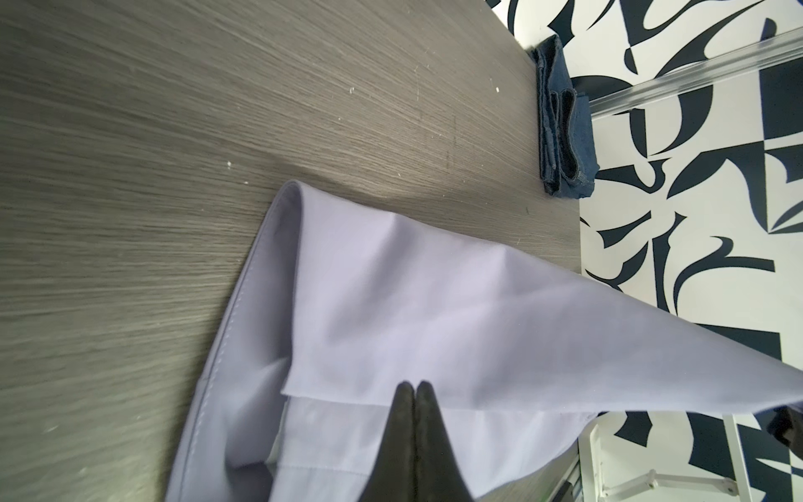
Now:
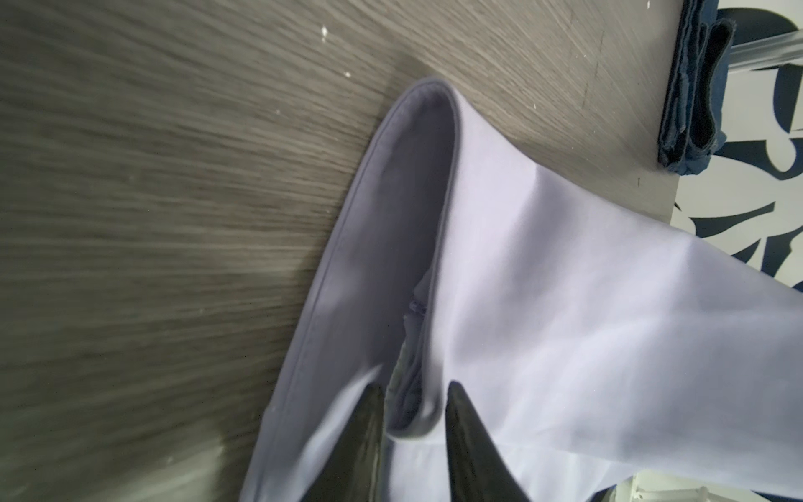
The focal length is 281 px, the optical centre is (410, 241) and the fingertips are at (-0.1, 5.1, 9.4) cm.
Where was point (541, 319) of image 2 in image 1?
[390, 312]
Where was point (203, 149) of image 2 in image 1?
[158, 235]
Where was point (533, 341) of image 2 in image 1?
[384, 326]
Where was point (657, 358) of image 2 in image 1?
[494, 334]
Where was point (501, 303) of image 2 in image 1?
[363, 304]
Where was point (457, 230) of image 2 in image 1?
[311, 261]
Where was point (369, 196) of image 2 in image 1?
[265, 249]
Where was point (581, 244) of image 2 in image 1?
[420, 261]
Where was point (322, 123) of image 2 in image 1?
[231, 211]
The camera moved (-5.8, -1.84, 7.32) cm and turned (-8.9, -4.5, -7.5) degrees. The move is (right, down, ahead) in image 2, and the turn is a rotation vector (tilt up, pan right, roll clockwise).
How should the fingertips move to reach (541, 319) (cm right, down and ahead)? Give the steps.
Same point in image 1: (390, 312)
Lens distortion: small
With the camera's turn undone = (390, 312) rotated by (8.9, 4.5, 7.5) degrees = (406, 265)
Shift in x = 406 - 541 = -135 px
Pixels from centre = 406 - 410 = -4 px
Depth = (focal length · move right - pixels from centre · move ahead) / shift = (281 · (-5.8) - (-4) · 7.32) / (-135) = (-1629.8 - (-29.28)) / (-135) = -1600.52 / (-135) = 11.9 cm
Right of the camera ≈ 5.6 cm
Down from the camera ≈ 3.1 cm
Offset = (right, down, depth) - fingertips = (5.6, 3.1, 11.9) - (-0.1, 5.1, 9.4) = (5.7, -2.0, 2.5) cm
Is that point where the fingertips would close? no
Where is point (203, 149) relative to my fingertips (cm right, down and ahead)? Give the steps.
Same point in image 1: (158, 235)
Lens distortion: small, but non-square pixels can throw off triangulation
Depth by eye ≈ 7.5 cm
Right of the camera = (x - centre x) · depth / focal length = (203 - 410) · 7.5 / 281 = -5.5 cm
Down from the camera = (y - centre y) · depth / focal length = (149 - 241) · 7.5 / 281 = -2.5 cm
Offset = (right, down, depth) - fingertips = (-5.5, -2.5, 7.5) - (-0.1, 5.1, 9.4) = (-5.4, -7.6, -1.9) cm
Is that point where the fingertips would close? no
